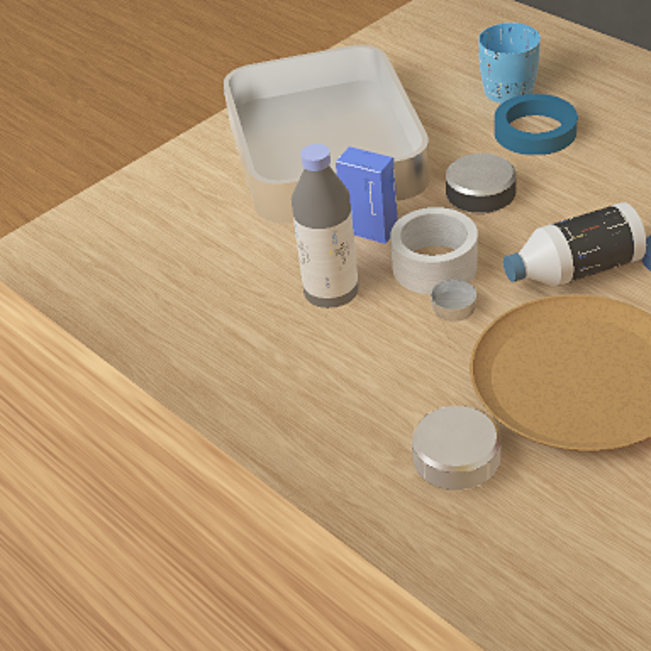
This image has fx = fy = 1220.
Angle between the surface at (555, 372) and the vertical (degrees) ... 90
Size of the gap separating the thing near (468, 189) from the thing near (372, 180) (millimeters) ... 75
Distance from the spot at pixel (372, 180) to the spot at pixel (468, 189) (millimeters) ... 133
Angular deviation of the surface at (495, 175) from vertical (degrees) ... 90
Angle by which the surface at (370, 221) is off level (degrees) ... 90
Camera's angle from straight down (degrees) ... 48
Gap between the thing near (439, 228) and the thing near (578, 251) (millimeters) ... 35
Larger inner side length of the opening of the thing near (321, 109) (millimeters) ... 270
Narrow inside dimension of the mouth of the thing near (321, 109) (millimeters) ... 209
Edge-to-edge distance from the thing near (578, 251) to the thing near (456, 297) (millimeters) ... 40
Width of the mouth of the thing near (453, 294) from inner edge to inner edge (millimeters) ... 48
